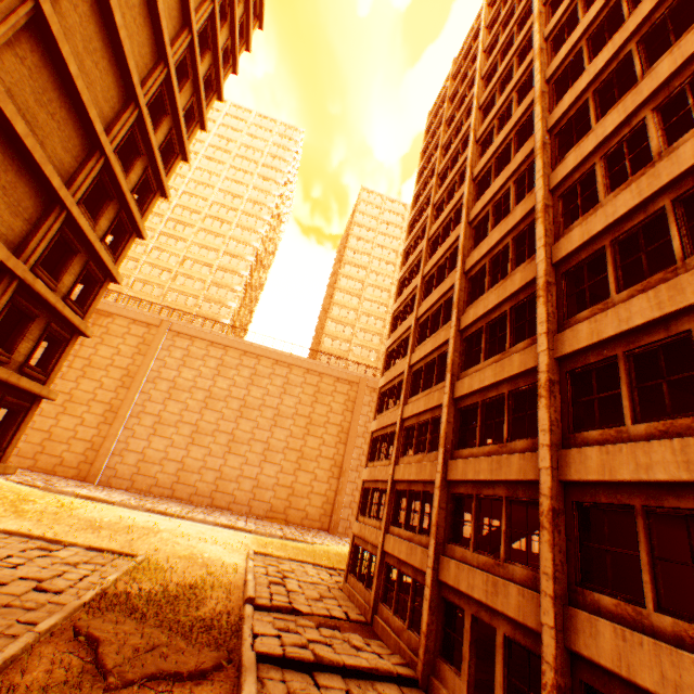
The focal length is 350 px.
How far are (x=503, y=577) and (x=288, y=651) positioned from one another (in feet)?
20.9

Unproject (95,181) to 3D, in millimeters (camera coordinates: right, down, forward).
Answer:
(-10151, -6687, 14031)

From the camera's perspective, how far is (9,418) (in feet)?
45.0

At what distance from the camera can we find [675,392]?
9.67m

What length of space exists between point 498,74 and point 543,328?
17647 millimetres

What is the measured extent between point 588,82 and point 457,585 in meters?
15.9

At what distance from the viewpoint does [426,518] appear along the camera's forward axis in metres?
41.2

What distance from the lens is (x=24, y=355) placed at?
13133 mm

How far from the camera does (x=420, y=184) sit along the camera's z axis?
2964 cm

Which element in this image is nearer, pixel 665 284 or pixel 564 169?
pixel 665 284

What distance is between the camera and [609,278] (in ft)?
26.8

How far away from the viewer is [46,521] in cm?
1995

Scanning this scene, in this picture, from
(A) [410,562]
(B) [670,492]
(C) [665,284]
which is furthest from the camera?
(A) [410,562]

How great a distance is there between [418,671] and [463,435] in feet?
23.9

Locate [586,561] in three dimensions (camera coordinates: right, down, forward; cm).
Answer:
(503, 451, 730)

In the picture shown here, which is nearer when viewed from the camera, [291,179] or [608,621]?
[608,621]

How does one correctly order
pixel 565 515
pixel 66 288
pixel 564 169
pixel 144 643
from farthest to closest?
pixel 66 288 → pixel 564 169 → pixel 144 643 → pixel 565 515

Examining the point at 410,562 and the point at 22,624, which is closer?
the point at 22,624

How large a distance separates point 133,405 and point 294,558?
25388 millimetres

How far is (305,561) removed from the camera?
23.6 meters

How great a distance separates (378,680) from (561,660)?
5799mm

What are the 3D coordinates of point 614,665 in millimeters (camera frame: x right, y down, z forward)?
(4393, 5231, 5703)

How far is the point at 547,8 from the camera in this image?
51.8 feet
